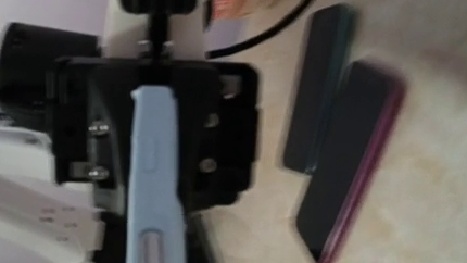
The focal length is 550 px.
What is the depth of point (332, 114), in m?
0.416
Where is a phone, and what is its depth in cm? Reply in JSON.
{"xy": [370, 97], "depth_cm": 36.5}
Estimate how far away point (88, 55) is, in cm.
33.0
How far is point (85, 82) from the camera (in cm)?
25.0
